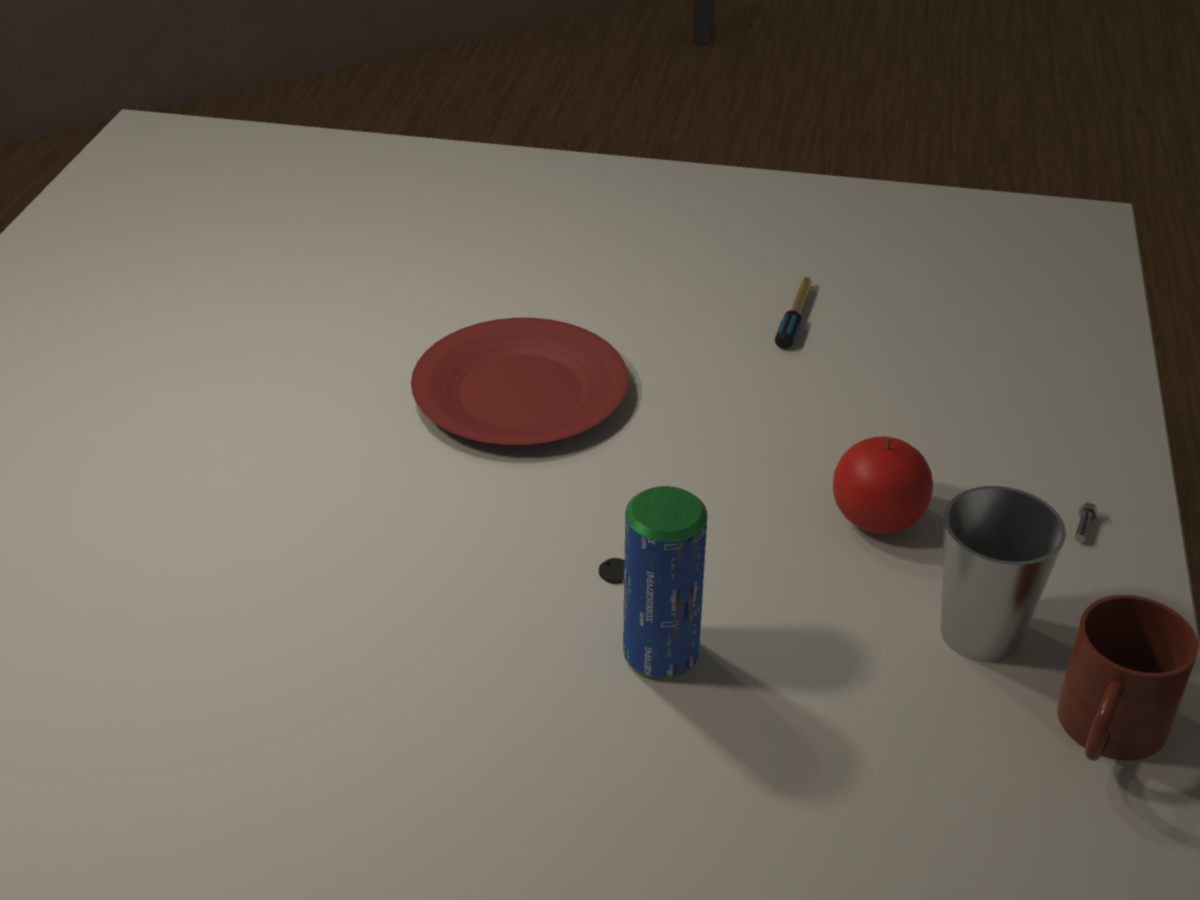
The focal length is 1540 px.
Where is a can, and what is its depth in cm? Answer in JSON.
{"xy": [663, 580], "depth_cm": 99.4}
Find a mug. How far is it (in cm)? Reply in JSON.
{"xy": [1121, 695], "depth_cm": 95.5}
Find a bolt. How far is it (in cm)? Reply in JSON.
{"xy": [1085, 520], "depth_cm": 117.1}
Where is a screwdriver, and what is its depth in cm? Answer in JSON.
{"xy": [792, 318], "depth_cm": 137.4}
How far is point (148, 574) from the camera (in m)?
1.137
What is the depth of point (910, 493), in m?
1.132
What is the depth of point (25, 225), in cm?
153.3
